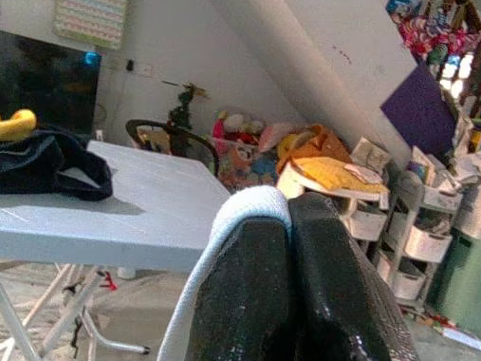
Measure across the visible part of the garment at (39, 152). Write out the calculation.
Real span ≈ 11.2 cm
Edges: (38, 192), (41, 129)
Span in pixels = √((41 - 38)² + (192 - 129)²) = 63 px
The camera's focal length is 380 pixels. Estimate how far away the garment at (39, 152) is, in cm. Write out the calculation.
Depth = focal length × real span / span in pixels = 380 × 11.2 / 63 = 67.6 cm
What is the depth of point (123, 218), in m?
0.66
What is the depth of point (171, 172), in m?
1.08
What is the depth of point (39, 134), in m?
0.65
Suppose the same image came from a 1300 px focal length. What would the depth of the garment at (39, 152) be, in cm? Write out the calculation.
Depth = focal length × real span / span in pixels = 1300 × 11.2 / 63 = 231.1 cm
